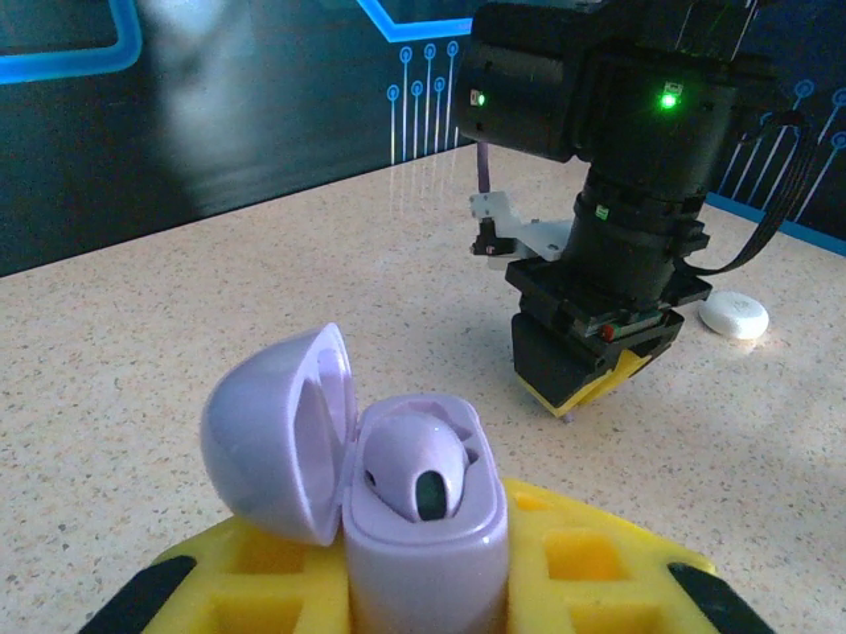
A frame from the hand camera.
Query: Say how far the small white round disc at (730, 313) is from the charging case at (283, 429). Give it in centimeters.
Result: 43.0
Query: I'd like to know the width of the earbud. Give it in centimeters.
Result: 1.3
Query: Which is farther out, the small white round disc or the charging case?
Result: small white round disc
